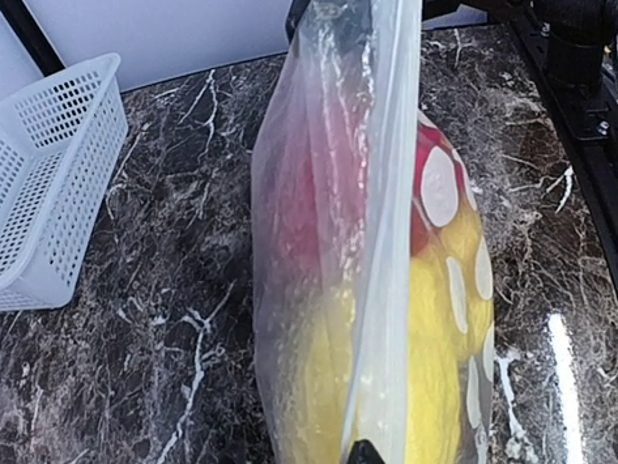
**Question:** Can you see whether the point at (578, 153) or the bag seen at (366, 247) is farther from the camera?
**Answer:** the point at (578, 153)

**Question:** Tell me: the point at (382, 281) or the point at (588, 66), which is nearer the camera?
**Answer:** the point at (382, 281)

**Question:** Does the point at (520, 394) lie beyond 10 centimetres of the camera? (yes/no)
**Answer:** yes

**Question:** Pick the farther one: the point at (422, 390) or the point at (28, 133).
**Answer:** the point at (28, 133)

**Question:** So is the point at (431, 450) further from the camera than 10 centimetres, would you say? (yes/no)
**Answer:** yes

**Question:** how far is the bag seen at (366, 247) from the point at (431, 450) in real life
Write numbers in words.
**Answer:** eight centimetres

